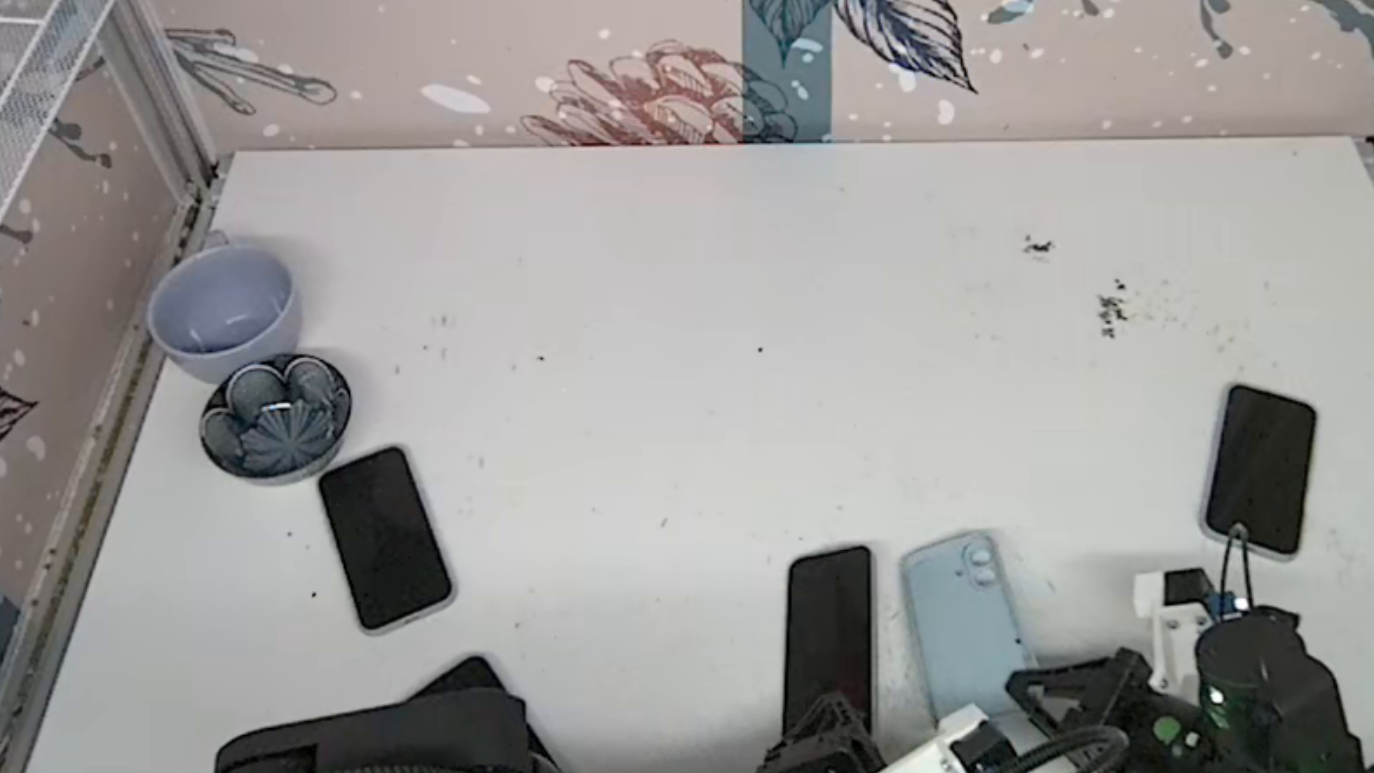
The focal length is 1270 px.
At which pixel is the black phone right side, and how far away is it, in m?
(1271, 451), 1.035 m
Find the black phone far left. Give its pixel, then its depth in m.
(396, 567), 0.958 m
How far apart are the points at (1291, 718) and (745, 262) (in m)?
0.635
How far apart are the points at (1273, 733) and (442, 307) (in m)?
0.753
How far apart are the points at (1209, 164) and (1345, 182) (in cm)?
12.9
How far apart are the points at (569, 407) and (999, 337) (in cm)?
37.9
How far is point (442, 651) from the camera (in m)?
0.927
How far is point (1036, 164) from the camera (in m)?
1.234
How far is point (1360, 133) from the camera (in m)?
1.288
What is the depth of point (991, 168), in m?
1.235
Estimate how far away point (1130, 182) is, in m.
1.230
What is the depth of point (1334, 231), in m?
1.199
